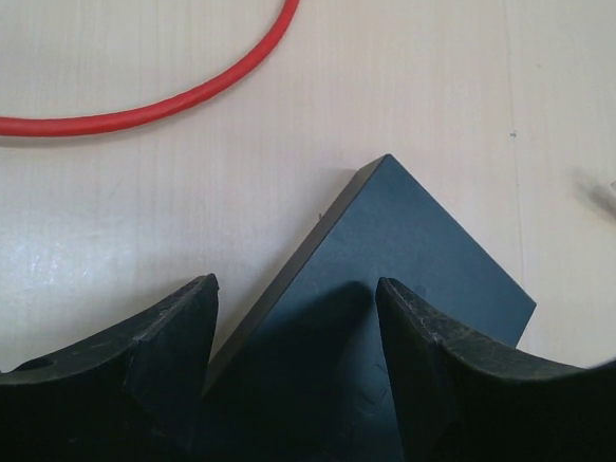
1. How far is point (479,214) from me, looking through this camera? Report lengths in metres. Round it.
Roughly 0.21 metres
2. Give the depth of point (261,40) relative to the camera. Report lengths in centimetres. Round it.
Roughly 17 centimetres
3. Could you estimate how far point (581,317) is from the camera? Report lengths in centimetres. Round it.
Roughly 23 centimetres
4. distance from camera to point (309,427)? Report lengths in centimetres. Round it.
Roughly 14 centimetres
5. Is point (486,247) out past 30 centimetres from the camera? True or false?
False
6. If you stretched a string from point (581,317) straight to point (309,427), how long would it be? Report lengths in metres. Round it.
Roughly 0.18 metres
